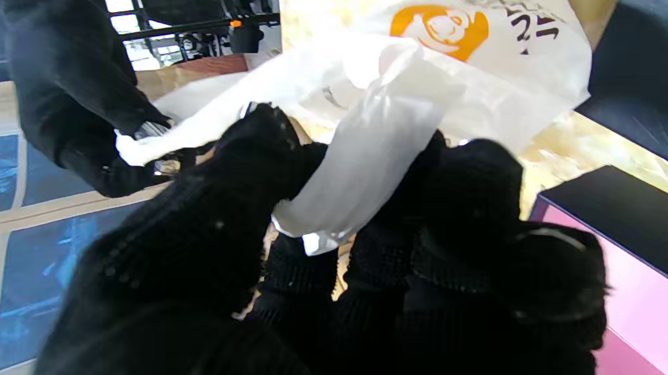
Operator: Camera distance of the spot at (251, 59)? Measure in metres.
Robot: 1.118 meters
Operator: Is the spot at (63, 215) or the spot at (619, 67) the nearer one?
Robot: The spot at (619, 67)
Operator: What is the depth value of the spot at (590, 212)? Measure in metres.
Robot: 0.222 meters
Operator: Estimate, in the real 3D scene, the distance from the spot at (63, 215) to the spot at (590, 212). Measure in metres.
Robot: 0.707 meters
Operator: Based on this photo, what's the distance between the spot at (636, 231) and the spot at (78, 60)? Measure in metres.
Robot: 0.322 meters
